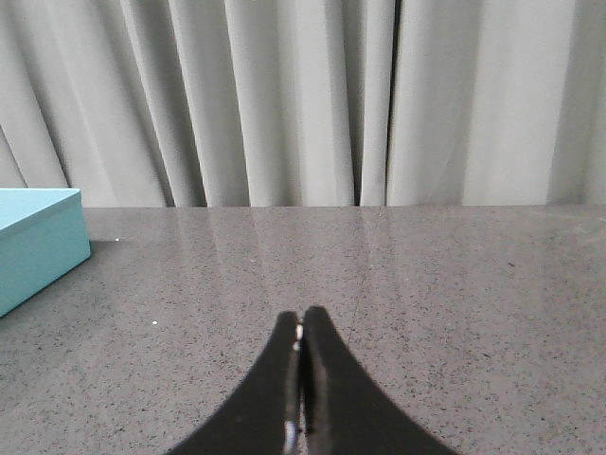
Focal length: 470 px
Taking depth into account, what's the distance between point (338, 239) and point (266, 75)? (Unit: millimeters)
285
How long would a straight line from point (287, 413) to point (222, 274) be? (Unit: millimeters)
540
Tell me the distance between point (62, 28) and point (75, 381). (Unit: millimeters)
575
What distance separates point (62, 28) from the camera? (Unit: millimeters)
749
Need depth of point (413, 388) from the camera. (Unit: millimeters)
386
